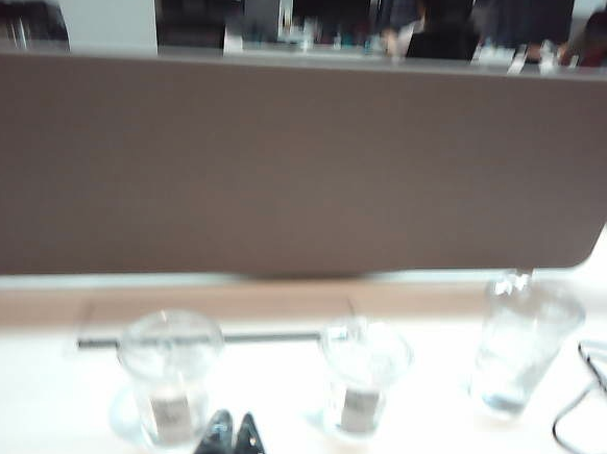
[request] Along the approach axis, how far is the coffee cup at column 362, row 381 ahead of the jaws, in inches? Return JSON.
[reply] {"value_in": 10.1}
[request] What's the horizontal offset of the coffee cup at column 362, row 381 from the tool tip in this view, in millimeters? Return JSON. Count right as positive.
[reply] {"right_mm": 81}
